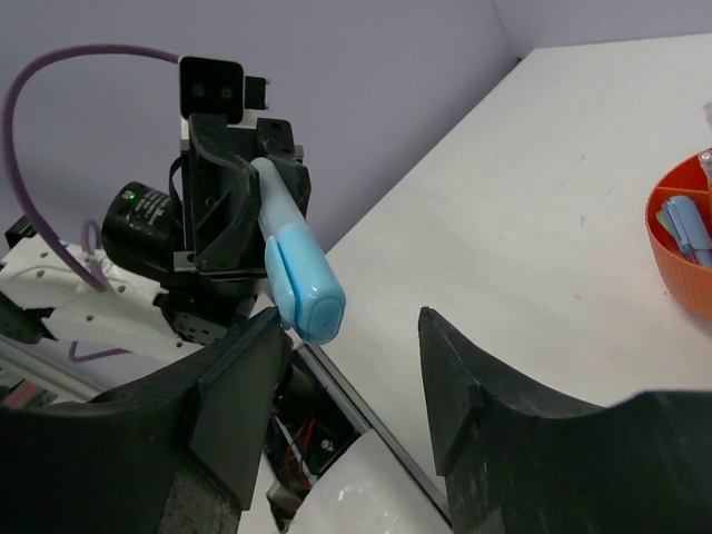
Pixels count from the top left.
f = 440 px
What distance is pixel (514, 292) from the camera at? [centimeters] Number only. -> 50.4
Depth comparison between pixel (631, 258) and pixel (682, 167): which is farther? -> pixel (631, 258)
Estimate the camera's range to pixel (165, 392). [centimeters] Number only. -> 7.8
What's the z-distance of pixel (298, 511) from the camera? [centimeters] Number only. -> 46.7
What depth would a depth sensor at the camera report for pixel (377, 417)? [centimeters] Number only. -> 49.6
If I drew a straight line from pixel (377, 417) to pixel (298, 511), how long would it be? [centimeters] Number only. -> 12.9
